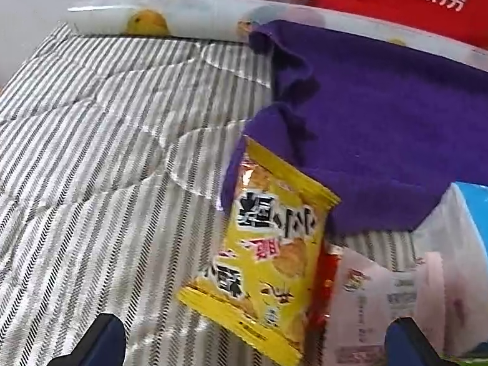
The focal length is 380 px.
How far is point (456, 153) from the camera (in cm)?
28.8
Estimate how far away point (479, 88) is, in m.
0.348
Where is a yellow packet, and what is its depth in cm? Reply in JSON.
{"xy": [254, 287], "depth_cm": 15.3}
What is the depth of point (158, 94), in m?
0.290
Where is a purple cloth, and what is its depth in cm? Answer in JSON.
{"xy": [387, 123], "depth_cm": 29.7}
